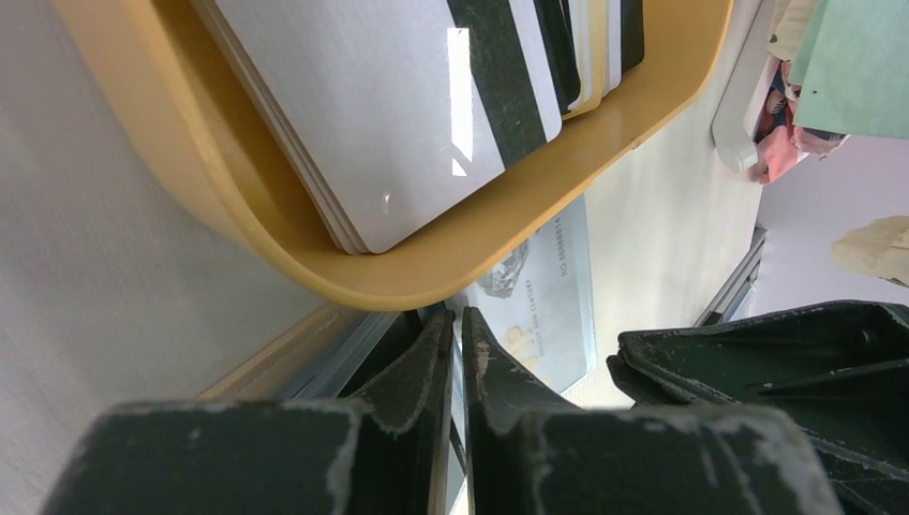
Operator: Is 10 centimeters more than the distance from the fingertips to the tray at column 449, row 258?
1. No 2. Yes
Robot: 2
